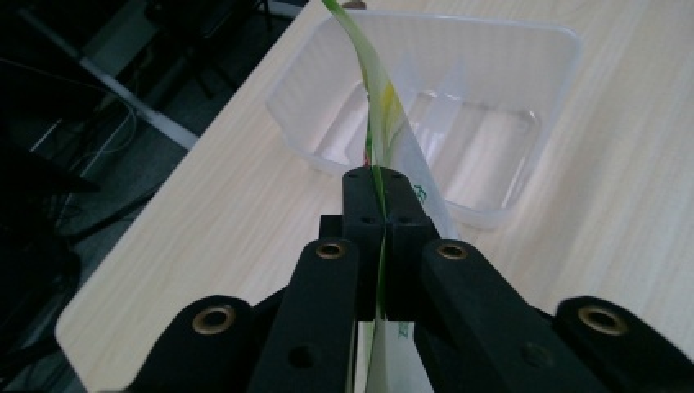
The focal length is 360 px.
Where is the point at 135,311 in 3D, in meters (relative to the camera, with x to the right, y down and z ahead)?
(-0.236, 0.128, 0.393)

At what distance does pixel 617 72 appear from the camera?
322 mm

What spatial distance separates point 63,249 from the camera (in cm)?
143.5

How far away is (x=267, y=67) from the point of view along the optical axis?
1.650ft

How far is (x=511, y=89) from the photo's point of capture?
12.79 inches

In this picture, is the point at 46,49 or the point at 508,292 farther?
the point at 46,49

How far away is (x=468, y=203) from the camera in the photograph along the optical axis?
12.46 inches

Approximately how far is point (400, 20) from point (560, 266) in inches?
9.86

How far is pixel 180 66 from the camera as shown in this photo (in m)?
1.798

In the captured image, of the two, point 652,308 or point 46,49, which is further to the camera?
point 46,49

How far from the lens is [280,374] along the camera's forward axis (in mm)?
47

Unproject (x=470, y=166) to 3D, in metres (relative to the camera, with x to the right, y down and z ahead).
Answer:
(0.115, -0.028, 0.330)

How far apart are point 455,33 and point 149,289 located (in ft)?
1.355

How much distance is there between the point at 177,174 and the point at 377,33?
31.1cm

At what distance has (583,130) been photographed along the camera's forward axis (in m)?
0.310

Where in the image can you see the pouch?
(385, 123)

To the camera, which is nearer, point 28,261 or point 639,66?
point 639,66

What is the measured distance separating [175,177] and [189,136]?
1.143 m
